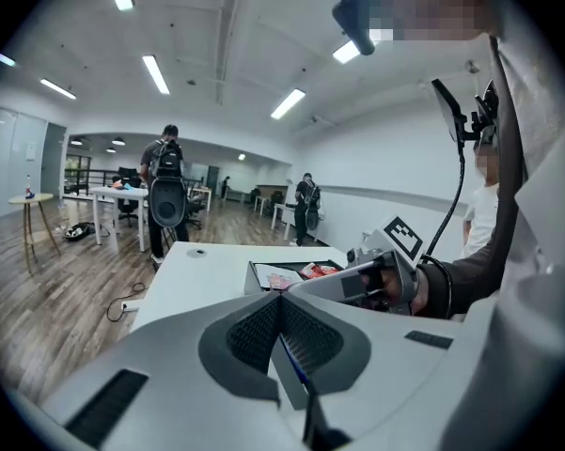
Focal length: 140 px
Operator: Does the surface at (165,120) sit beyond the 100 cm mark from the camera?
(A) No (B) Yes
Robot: B
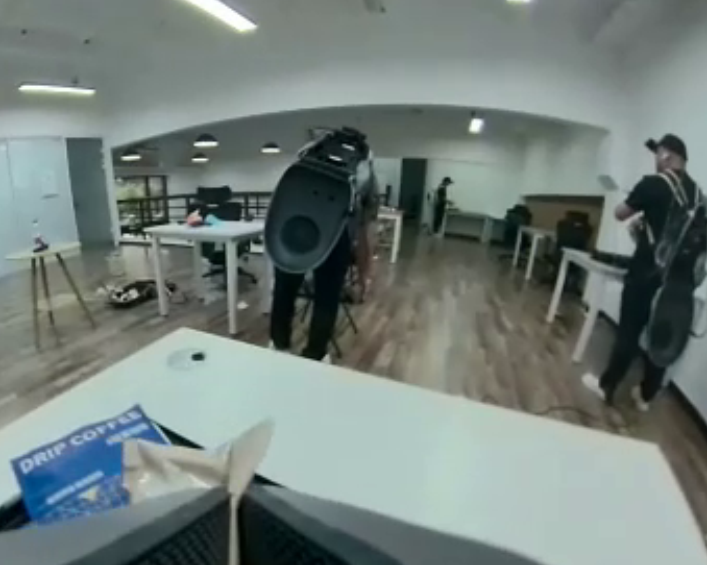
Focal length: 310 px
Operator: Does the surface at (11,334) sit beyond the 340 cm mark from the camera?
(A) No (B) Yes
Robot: A
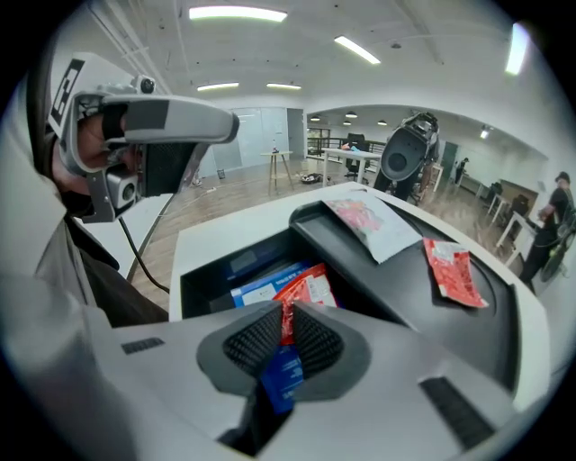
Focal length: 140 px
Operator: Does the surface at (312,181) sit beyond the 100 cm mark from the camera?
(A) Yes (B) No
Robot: A
